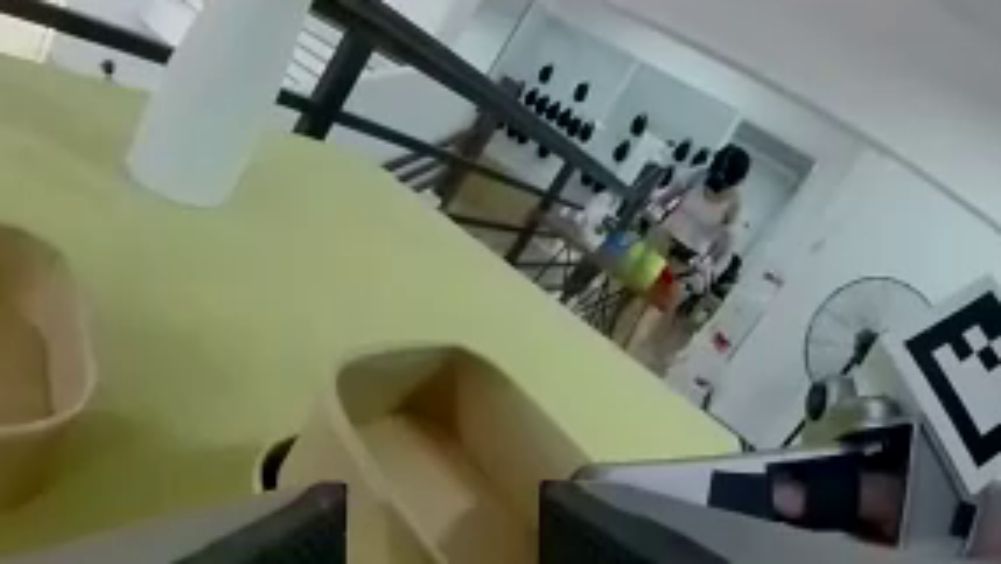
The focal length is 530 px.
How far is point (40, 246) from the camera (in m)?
0.19
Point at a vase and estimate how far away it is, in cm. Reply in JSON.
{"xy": [204, 124], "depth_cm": 37.3}
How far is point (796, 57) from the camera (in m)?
3.06
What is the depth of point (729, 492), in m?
0.15
